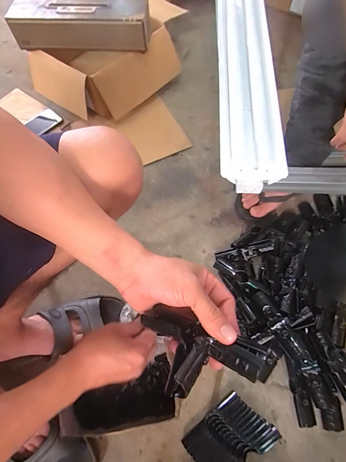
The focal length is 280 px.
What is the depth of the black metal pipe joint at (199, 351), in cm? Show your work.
Edges: (140, 315), (269, 371)
True span: about 14.5 cm
Apparent span = sqrt((269 - 140)^2 + (371 - 315)^2) = 141 px
Distance from the camera = focal length * true span / apparent span = 280 * 14.5 / 141 = 28.8 cm
